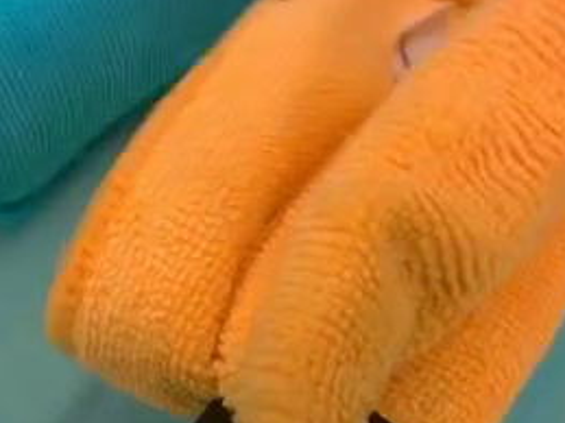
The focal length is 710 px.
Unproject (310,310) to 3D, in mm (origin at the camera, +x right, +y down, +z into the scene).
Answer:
(4, 14, 96)

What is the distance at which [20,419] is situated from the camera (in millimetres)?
164

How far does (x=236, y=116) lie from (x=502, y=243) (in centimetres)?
4.8

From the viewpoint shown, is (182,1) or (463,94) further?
(182,1)

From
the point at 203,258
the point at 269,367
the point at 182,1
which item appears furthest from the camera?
the point at 182,1

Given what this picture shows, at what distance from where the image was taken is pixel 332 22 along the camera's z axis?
0.482ft

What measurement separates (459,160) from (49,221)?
0.12 metres

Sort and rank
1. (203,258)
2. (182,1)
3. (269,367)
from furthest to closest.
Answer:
(182,1) → (203,258) → (269,367)

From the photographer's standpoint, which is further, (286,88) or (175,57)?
(175,57)

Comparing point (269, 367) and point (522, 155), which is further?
point (522, 155)

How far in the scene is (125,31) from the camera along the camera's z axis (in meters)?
0.18

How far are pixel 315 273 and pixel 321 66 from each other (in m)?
0.05

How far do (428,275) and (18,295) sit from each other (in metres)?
0.11

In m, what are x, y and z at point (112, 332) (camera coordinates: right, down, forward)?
(-0.027, 0.019, 0.110)

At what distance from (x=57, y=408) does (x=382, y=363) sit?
0.10m

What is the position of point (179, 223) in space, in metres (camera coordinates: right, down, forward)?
(-0.017, 0.002, 0.116)

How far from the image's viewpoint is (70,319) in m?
0.12

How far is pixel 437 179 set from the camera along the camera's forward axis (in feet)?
0.36

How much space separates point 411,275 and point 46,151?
11.2cm

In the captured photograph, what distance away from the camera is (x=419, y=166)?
109 millimetres

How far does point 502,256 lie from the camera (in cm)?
11.3

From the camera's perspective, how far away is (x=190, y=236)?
0.377 ft

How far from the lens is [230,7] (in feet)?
0.66
